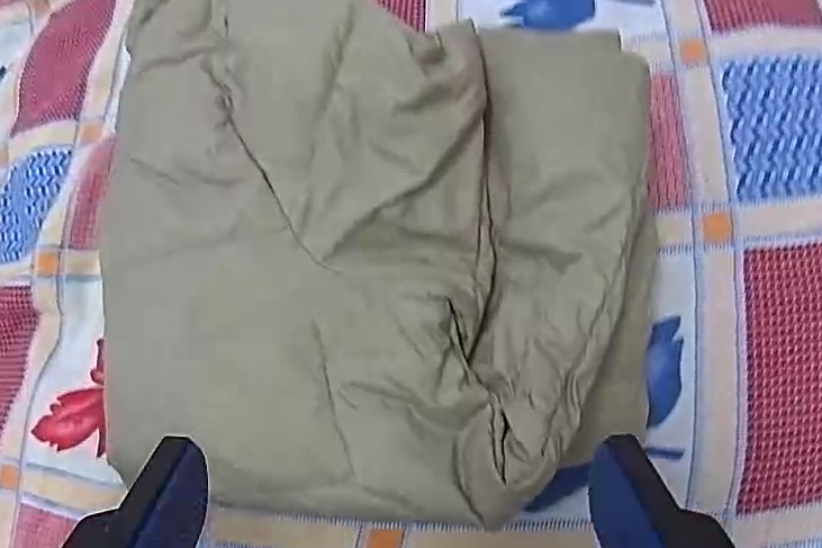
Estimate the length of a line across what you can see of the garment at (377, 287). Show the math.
Actual span ≈ 22.2 cm
Endpoints: (348, 515), (412, 28)
Apparent span = √((412 - 348)² + (515 - 28)²) = 491 px
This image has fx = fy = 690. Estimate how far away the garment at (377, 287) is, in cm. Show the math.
Depth = focal length × actual span / apparent span = 690 × 22.2 / 491 = 31.2 cm
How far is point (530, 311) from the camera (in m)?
0.304
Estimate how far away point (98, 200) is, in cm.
50.2
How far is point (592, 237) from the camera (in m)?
0.295
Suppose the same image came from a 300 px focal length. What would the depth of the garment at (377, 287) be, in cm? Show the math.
Depth = focal length × actual span / apparent span = 300 × 22.2 / 491 = 13.6 cm
